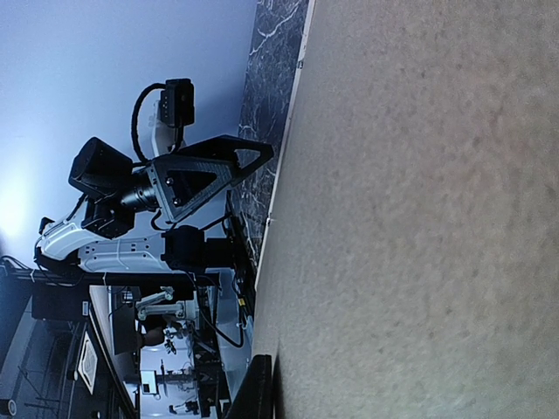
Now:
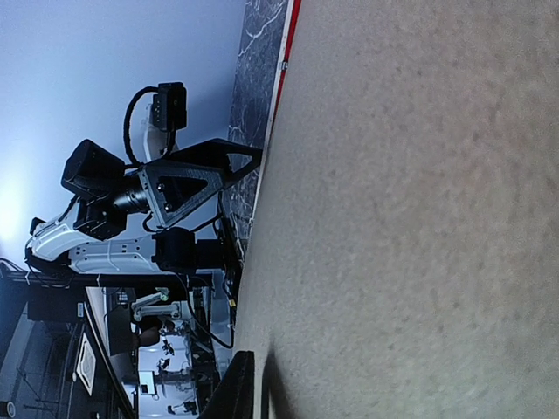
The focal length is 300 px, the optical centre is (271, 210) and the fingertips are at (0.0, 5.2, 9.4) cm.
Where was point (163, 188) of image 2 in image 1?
[172, 183]
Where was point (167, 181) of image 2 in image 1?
[175, 175]
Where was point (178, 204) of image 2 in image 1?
[187, 198]
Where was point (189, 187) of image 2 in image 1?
[199, 181]
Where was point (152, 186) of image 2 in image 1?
[161, 181]
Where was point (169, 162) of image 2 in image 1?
[178, 157]
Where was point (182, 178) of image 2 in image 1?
[190, 172]
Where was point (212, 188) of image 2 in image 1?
[221, 181]
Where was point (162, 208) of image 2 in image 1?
[170, 202]
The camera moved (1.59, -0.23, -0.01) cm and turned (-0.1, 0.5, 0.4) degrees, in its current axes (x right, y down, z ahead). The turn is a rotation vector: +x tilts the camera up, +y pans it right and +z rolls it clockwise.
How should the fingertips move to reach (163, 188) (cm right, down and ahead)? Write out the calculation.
Same point in image 1: (172, 183)
Lens distortion: too large to triangulate
Depth by eye ~ 27.2 cm
Right of the camera ~ -10.3 cm
Down from the camera ~ -2.0 cm
From the fingertips = (right, down, depth) - fingertips = (-10.3, -2.0, 27.2) - (0.0, 5.2, 9.4) = (-10.3, -7.2, 17.8) cm
Would closing now pinch that exact spot? no
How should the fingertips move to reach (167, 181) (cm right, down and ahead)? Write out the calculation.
Same point in image 1: (175, 175)
Lens distortion: too large to triangulate
Depth by eye ~ 27.1 cm
Right of the camera ~ -9.9 cm
Down from the camera ~ -2.7 cm
From the fingertips = (right, down, depth) - fingertips = (-9.9, -2.7, 27.1) - (0.0, 5.2, 9.4) = (-9.9, -7.9, 17.7) cm
Would closing now pinch that exact spot? no
